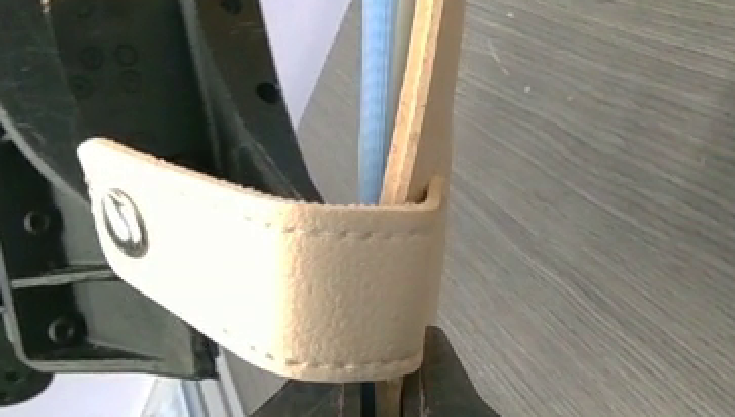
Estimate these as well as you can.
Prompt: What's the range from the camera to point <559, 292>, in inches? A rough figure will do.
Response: 14 inches.

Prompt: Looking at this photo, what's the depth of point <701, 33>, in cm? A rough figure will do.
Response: 32 centimetres.

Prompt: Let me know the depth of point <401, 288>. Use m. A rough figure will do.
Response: 0.10 metres.

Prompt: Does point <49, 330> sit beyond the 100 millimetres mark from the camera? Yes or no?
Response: Yes.

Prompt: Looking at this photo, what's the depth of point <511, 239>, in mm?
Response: 393 millimetres.

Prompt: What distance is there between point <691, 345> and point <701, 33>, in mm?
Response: 119 millimetres.

